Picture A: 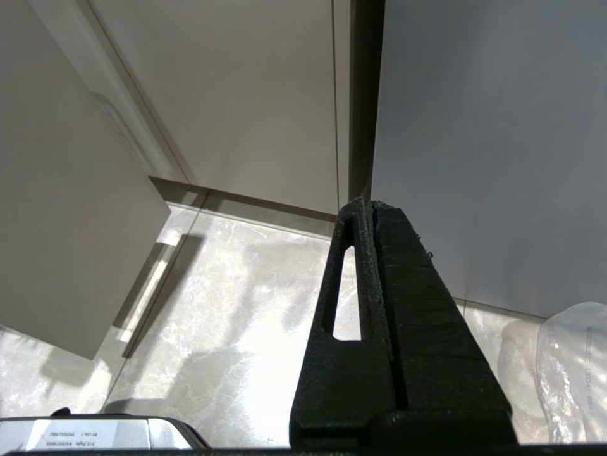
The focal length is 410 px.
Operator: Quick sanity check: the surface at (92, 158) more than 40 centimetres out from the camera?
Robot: yes
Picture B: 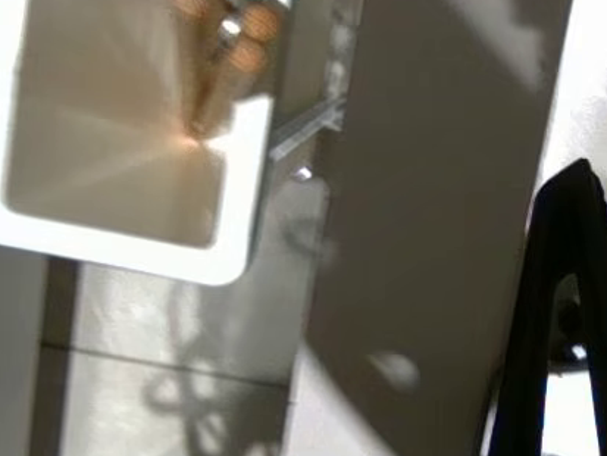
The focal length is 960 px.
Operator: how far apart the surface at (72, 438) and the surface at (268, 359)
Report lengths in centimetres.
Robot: 19.1 centimetres
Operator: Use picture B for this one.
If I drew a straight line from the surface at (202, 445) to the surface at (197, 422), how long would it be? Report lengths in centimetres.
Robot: 2.2 centimetres
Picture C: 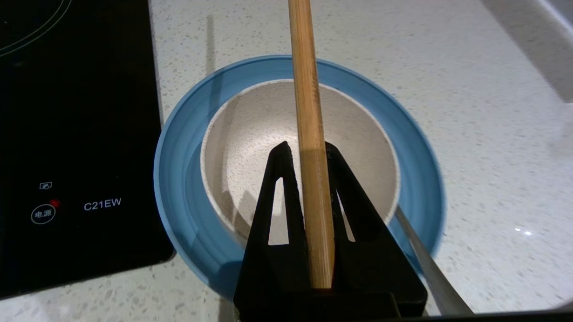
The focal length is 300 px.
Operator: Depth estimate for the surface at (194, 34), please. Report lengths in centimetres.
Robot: 28.1 centimetres
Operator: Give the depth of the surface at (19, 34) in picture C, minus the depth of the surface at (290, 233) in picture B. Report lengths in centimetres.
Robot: -65.1 centimetres
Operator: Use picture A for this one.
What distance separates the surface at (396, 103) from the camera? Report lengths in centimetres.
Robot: 42.5 centimetres
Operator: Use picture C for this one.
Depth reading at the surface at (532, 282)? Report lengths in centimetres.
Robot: 22.4 centimetres
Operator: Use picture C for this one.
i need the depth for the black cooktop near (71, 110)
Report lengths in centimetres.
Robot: 21.7 centimetres
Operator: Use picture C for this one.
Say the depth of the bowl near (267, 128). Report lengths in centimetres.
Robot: 22.0 centimetres
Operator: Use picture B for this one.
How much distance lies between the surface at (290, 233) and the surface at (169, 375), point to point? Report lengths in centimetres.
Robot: 17.1 centimetres
